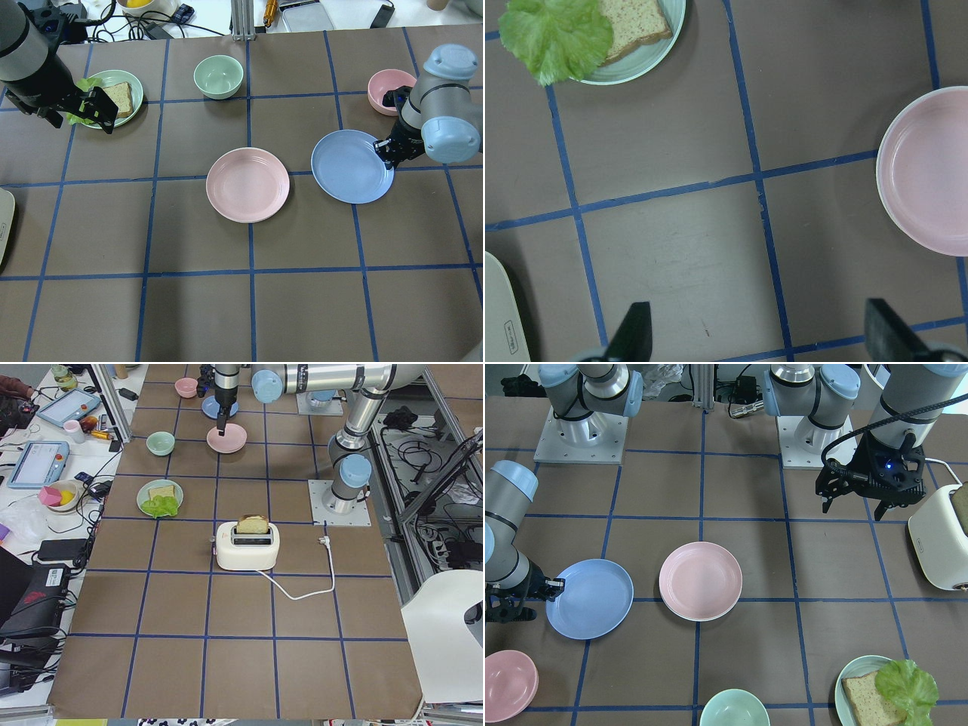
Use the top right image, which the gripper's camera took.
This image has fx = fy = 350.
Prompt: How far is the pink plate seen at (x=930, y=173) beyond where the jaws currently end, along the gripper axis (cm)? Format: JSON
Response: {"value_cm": 29}

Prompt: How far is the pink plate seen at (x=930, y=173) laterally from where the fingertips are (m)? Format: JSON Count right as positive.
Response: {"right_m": 0.24}

